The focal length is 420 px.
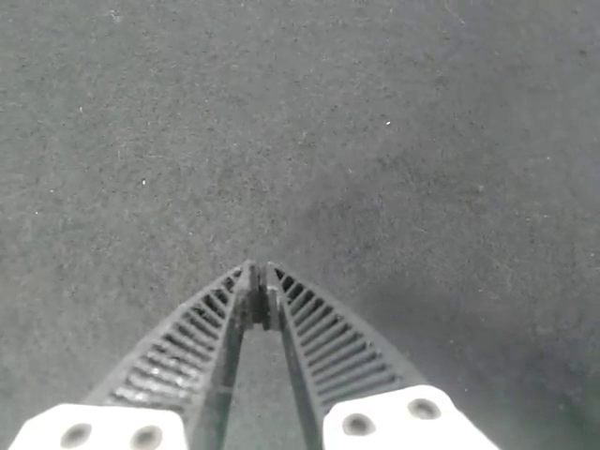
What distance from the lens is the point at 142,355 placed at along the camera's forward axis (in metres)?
0.090

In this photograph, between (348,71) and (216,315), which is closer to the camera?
(216,315)

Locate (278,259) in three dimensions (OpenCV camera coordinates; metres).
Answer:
(-0.006, 0.016, 0.171)

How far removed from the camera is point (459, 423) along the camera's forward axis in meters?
0.074

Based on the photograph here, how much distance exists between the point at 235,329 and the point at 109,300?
0.289ft

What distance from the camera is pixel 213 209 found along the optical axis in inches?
6.99

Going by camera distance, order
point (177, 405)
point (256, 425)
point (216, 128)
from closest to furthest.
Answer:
point (177, 405) < point (256, 425) < point (216, 128)

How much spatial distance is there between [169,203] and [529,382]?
0.154m

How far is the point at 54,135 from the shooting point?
0.191 metres

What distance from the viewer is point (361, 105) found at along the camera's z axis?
0.602 ft

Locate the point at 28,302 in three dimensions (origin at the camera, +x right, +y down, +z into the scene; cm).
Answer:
(-10.9, 3.4, 17.4)

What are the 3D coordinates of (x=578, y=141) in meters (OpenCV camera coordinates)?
(0.115, -0.031, 0.173)

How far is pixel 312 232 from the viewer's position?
0.172 m

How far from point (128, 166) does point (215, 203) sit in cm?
4.2

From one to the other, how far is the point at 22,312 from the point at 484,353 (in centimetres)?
18.2

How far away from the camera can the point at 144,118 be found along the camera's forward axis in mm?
190

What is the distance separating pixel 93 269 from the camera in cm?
17.6

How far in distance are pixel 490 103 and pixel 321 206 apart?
8.4 cm

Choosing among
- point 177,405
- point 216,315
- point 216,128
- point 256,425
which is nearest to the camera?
point 177,405

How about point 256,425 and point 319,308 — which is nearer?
point 319,308

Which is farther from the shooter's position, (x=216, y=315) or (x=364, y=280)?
(x=364, y=280)

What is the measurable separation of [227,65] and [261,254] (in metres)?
0.088

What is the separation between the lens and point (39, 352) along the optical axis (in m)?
0.169
